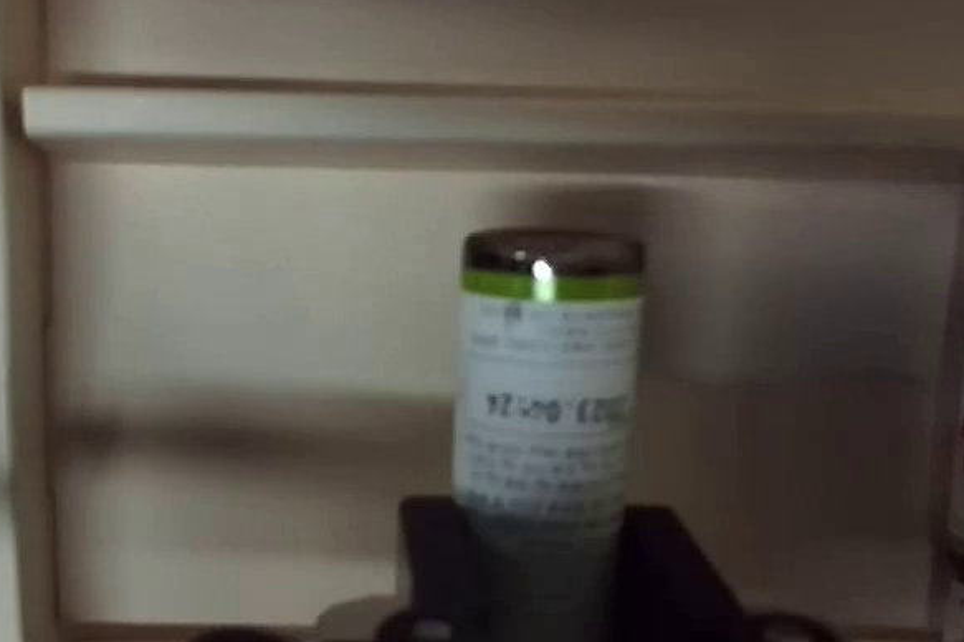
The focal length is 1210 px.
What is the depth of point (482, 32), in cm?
19.0
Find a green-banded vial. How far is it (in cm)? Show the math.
Position in the image: (549, 361)
Endpoints: (452, 466), (626, 475)
Apparent size = sqrt((626 - 452)**2 + (475 - 466)**2) = 174 px
Real size ~ 2.3 cm
Depth = focal length * real size / apparent size = 1210 * 2.3 / 174 = 16.0 cm
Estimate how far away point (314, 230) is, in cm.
19.5
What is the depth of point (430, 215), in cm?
19.6
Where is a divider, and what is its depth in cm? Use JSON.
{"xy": [584, 134], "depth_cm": 18.3}
